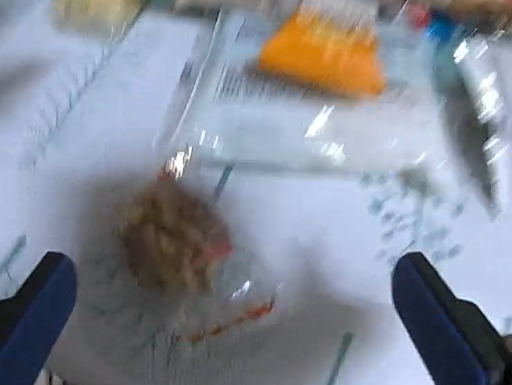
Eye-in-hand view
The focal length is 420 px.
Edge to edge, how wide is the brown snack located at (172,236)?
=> About 1.7 inches
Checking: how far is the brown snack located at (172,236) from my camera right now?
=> About 6.7 inches
